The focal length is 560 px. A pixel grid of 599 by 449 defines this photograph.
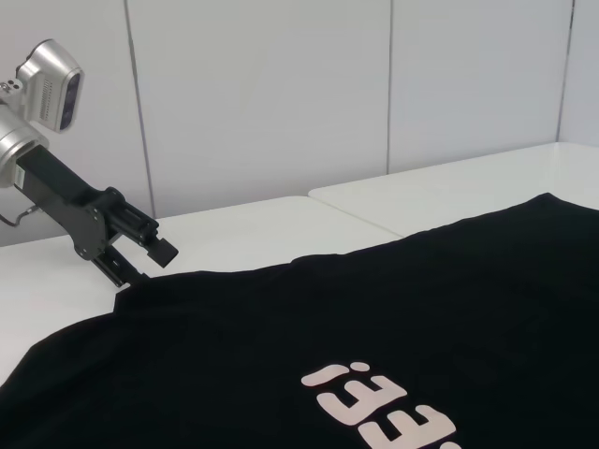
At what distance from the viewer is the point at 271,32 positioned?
2.575ft

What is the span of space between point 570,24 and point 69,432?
1014 mm

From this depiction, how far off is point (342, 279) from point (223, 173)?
344 millimetres

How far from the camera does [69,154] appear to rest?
72.3 centimetres

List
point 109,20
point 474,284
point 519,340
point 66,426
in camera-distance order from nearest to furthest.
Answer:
point 66,426 < point 519,340 < point 474,284 < point 109,20

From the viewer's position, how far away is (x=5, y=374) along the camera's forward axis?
40.8cm

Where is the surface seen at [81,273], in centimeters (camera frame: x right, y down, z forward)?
(-22.6, 4.9, 57.9)

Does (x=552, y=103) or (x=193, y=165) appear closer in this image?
(x=193, y=165)

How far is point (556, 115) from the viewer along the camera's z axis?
3.485ft

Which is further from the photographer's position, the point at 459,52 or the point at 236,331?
the point at 459,52

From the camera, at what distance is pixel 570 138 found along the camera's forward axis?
1066 millimetres

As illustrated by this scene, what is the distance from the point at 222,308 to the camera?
483 millimetres

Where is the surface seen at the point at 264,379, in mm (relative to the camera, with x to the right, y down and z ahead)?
(-28, 104, 384)

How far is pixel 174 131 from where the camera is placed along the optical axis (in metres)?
0.771

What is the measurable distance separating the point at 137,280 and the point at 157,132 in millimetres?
294

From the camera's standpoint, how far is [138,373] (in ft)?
1.287

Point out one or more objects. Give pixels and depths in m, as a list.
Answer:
- white panelled wall [282,94]: 0.820 m

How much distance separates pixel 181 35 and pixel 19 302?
15.63 inches
